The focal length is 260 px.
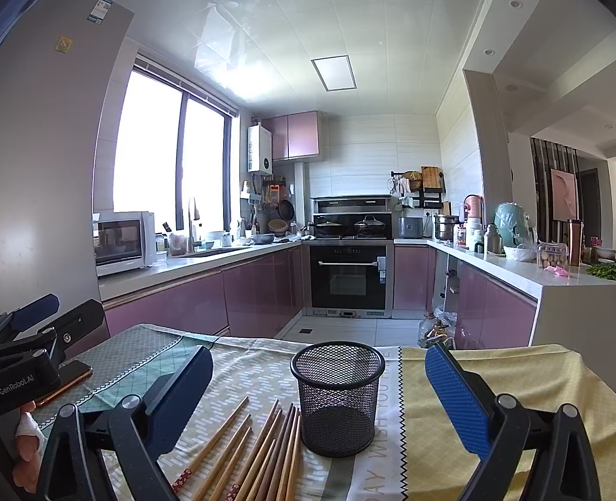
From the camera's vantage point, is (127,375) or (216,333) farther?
(216,333)

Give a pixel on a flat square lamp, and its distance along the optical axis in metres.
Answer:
[334, 73], 1.890 metres

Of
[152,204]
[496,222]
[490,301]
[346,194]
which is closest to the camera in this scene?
[490,301]

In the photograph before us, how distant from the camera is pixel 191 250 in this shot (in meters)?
1.692

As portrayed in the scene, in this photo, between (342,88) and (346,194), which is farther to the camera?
(346,194)

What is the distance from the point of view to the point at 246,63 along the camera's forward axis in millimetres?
1681

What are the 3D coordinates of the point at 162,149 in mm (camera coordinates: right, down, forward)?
(-1090, -777, 1646)

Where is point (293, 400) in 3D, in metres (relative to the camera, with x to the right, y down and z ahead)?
(-0.020, 0.191, 0.295)

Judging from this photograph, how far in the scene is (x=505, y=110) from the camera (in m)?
2.020

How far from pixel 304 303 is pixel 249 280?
115.3 cm

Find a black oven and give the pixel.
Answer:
(348, 278)

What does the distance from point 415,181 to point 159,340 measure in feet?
9.254

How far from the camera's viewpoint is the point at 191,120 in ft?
6.304

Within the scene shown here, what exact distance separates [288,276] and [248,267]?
28.63 inches

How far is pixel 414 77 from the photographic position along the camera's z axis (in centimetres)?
181.5

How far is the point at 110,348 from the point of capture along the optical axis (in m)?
0.403

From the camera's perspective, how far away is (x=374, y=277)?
241.6cm

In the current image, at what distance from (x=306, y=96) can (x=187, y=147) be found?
4.154ft

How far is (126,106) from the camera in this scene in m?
1.235

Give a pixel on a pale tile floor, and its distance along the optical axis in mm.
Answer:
(341,327), 2274 mm

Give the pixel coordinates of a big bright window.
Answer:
(169,159)
